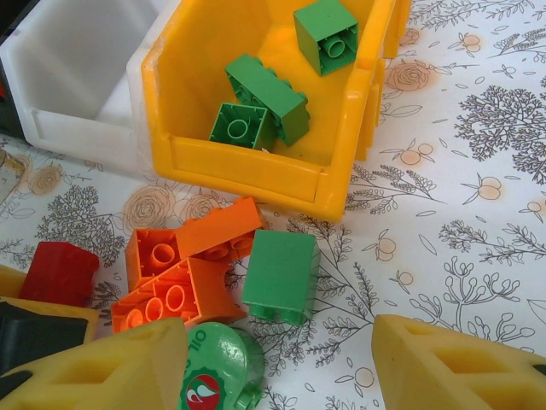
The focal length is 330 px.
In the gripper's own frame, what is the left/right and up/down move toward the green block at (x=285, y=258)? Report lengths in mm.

4 millimetres to the right / 23 millimetres down

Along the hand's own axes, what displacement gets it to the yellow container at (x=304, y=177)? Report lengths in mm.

14 millimetres to the right / 12 millimetres up / 92 millimetres forward

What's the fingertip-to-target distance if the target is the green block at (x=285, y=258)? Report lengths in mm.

roughly 73 millimetres

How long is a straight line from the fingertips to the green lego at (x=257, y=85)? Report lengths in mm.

roughly 165 millimetres

